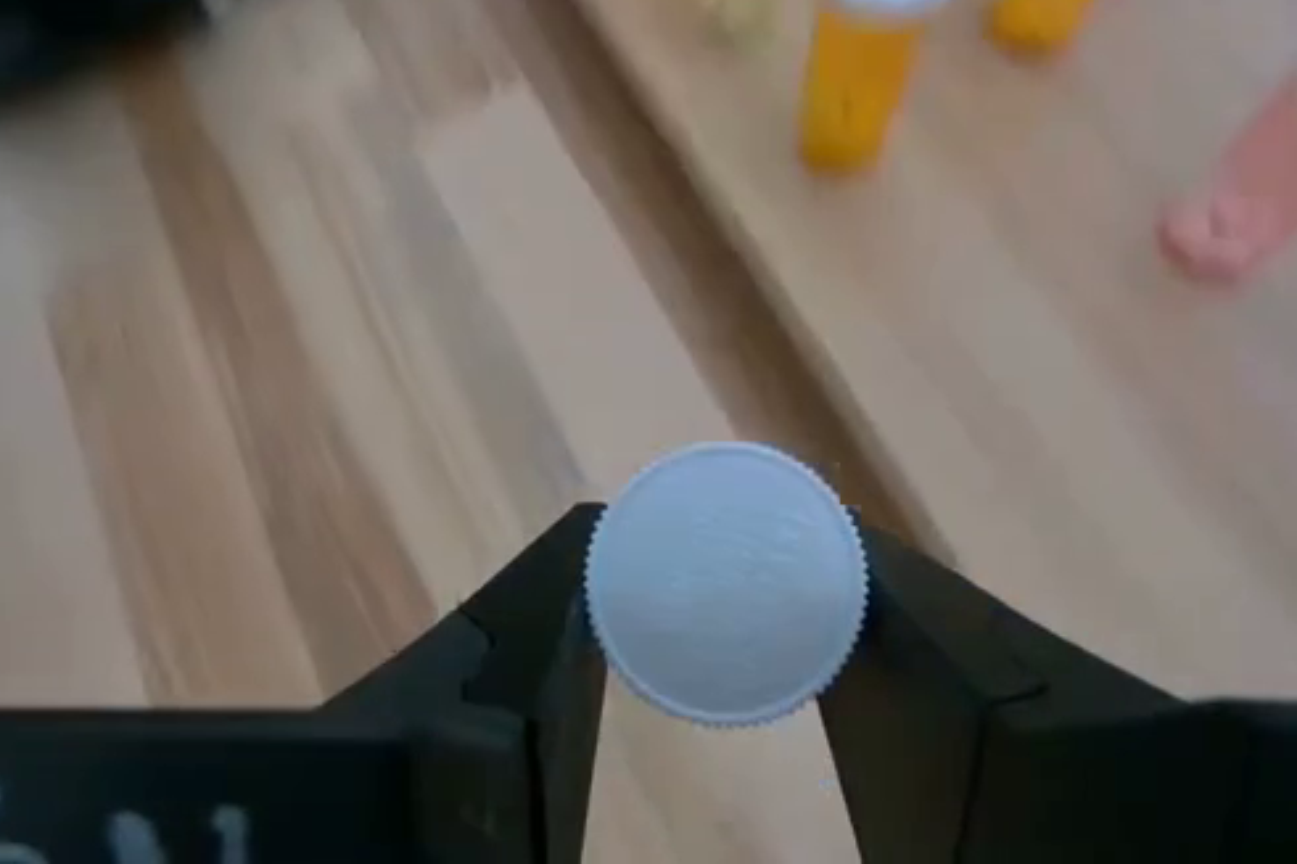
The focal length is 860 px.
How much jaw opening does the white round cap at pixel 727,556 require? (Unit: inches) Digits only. 1.0
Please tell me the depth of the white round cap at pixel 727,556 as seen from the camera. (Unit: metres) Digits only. 0.079
